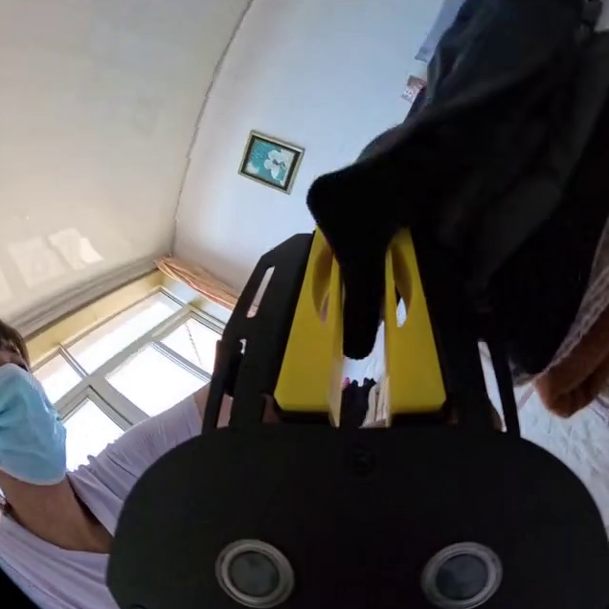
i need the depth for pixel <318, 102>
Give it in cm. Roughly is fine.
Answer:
227 cm.
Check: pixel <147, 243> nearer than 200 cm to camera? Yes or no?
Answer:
No.
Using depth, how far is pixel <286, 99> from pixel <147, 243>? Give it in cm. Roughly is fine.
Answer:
257 cm.
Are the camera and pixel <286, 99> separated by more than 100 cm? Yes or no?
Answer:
Yes.
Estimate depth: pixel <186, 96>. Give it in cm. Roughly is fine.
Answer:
239 cm.
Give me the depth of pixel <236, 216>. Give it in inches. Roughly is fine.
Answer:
126 in.
